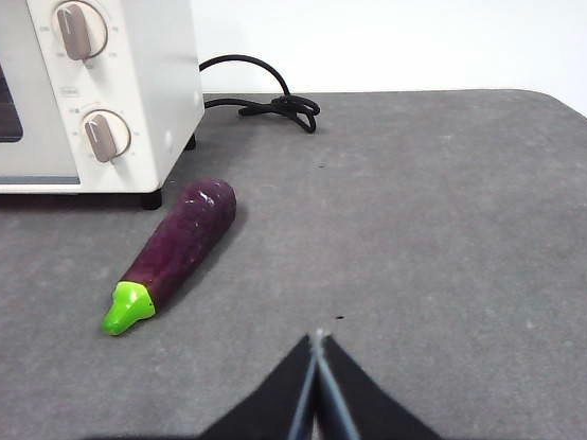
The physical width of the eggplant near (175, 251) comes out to 3.7 centimeters.
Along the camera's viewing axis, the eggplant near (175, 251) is 32.8 centimeters out.
